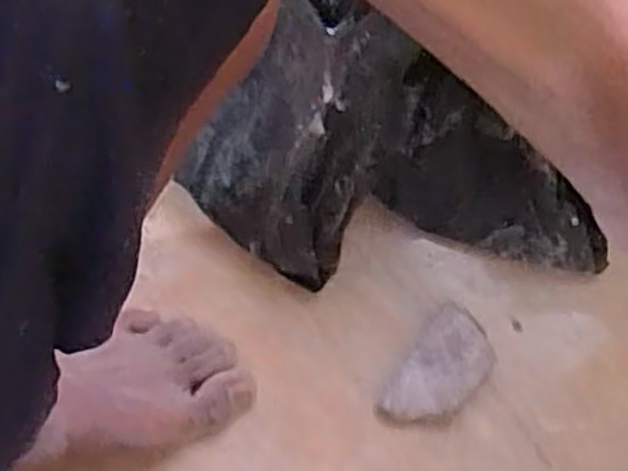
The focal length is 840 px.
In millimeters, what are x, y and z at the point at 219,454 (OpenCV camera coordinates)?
(-62, 145, 559)

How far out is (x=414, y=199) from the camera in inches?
23.27

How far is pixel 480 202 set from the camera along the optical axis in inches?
22.40

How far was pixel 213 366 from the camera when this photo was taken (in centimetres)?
56.8

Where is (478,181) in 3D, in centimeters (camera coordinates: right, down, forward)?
(11.0, -3.6, 56.0)

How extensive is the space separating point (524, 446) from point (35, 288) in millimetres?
362

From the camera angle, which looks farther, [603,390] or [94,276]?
[603,390]

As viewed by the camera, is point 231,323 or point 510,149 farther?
point 231,323

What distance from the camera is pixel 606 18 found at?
17.2 centimetres

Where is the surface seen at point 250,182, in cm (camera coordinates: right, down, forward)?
(-4.5, -3.7, 59.9)

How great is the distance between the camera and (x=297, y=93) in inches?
21.86

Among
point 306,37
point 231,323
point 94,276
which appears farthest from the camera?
point 231,323

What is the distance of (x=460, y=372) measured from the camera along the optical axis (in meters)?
0.552

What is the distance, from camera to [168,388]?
556 mm

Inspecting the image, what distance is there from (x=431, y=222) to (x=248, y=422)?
188mm

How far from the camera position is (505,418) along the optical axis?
1.835ft

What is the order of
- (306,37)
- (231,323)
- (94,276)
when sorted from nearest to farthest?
1. (94,276)
2. (306,37)
3. (231,323)

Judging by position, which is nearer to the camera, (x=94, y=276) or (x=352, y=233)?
(x=94, y=276)

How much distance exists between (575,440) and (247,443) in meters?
0.217

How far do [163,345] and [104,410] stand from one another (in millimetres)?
58

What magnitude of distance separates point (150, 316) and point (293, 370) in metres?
0.107

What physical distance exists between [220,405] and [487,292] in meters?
0.200

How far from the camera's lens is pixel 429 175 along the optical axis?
1.884ft
